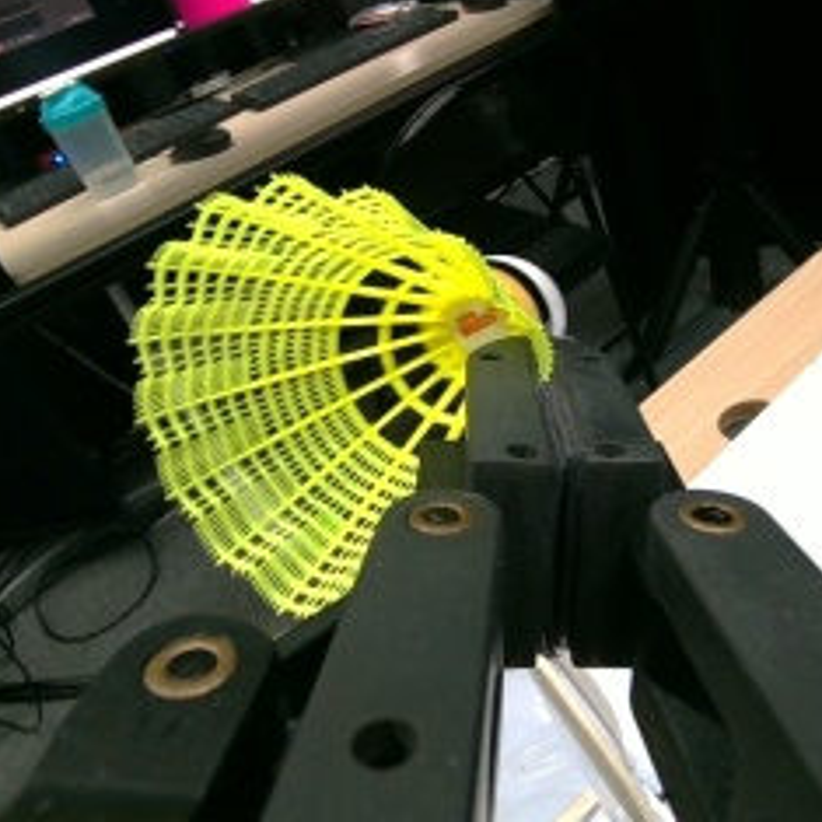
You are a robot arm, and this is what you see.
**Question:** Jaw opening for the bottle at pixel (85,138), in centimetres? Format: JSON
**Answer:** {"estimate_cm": 8.5}

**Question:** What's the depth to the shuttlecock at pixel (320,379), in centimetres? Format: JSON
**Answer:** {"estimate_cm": 16.2}

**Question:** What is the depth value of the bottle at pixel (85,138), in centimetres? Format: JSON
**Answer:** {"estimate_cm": 110.2}

